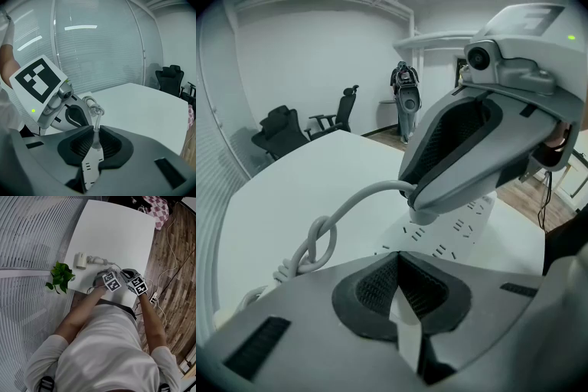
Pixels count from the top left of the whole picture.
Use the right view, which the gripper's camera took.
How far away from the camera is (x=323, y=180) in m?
0.259

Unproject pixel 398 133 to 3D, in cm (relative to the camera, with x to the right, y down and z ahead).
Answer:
(14.9, -153.4, 259.8)

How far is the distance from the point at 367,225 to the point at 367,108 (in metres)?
2.719

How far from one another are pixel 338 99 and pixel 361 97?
18.46 inches

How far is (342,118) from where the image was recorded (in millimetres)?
1479

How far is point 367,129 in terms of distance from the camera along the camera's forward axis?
2.365 meters

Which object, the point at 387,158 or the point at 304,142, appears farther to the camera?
the point at 304,142

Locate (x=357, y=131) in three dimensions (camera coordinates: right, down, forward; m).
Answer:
(-0.757, -1.385, 2.222)

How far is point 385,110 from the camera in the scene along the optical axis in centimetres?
237.8

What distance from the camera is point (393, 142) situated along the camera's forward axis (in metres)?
2.215

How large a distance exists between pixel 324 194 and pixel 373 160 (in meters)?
0.155

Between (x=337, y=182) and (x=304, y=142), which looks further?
(x=304, y=142)

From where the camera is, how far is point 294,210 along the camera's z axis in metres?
0.200

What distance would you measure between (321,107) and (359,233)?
231.7cm

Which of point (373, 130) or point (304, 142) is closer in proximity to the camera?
point (304, 142)

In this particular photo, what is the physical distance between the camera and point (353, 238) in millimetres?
168

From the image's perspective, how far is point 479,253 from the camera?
0.142m
